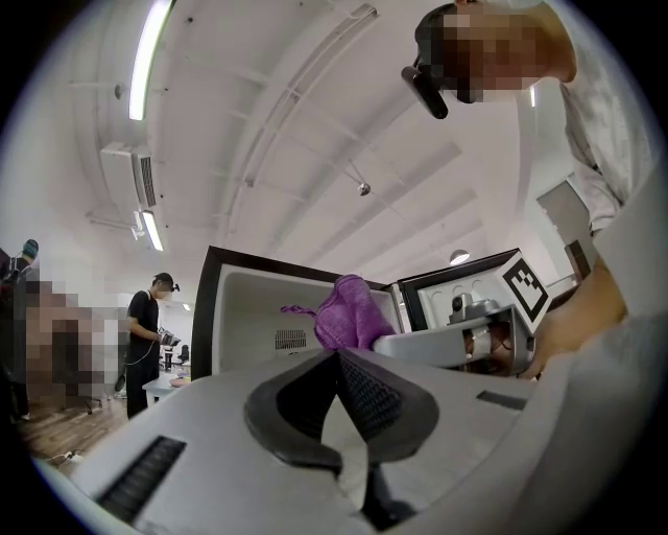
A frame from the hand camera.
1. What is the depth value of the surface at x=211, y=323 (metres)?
0.14 m
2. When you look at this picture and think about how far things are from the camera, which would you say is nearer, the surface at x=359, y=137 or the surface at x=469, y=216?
the surface at x=359, y=137
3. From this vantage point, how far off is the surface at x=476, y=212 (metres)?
3.15 m
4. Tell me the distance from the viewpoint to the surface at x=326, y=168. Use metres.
2.43 m
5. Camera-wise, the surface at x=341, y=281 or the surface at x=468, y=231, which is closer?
the surface at x=341, y=281
